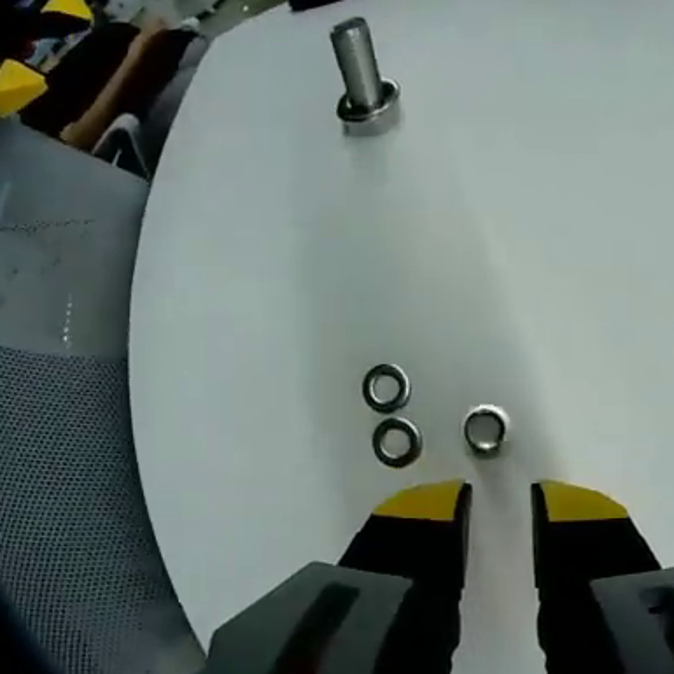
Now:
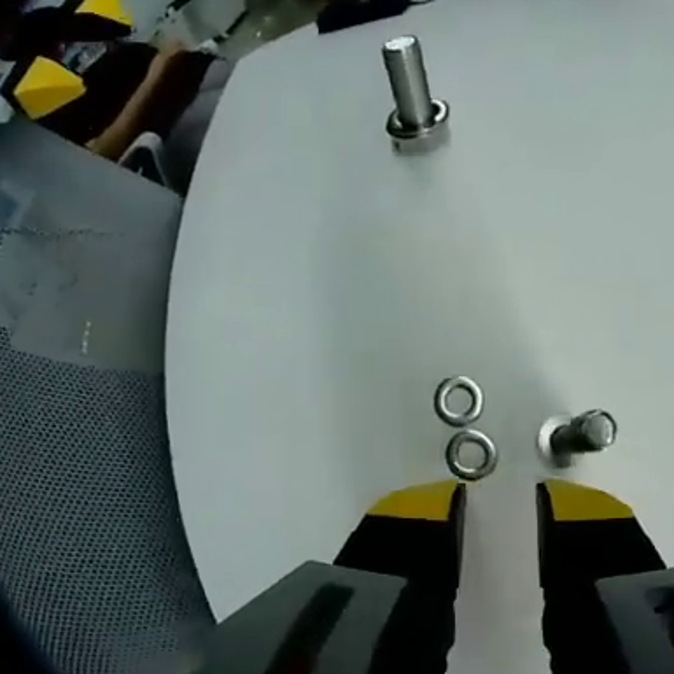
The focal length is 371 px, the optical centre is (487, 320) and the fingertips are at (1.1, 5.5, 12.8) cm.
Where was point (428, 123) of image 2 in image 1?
[377, 106]
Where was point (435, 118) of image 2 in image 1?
[384, 100]
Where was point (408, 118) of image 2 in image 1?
[358, 100]
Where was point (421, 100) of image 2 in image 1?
[370, 83]
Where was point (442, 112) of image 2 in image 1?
[393, 95]
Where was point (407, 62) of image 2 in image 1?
[355, 44]
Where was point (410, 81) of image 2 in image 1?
[359, 64]
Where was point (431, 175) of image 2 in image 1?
[383, 159]
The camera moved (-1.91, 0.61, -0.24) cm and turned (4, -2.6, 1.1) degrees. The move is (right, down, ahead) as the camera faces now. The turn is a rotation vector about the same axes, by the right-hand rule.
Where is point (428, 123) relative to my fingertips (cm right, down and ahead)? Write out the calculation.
Match in image 1: (377, 106)
Lens distortion: too large to triangulate
Estimated depth ≈ 18.0 cm
Right of the camera ≈ -3.2 cm
Down from the camera ≈ -10.8 cm
Offset = (right, down, depth) - fingertips = (-3.2, -10.8, 18.0) - (1.1, 5.5, 12.8) = (-4.3, -16.3, 5.2) cm
Between the fingers? no
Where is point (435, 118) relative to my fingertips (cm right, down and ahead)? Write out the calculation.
Match in image 1: (384, 100)
Lens distortion: too large to triangulate
Estimated depth ≈ 18.0 cm
Right of the camera ≈ -2.9 cm
Down from the camera ≈ -11.1 cm
Offset = (right, down, depth) - fingertips = (-2.9, -11.1, 18.0) - (1.1, 5.5, 12.8) = (-4.0, -16.6, 5.2) cm
Between the fingers? no
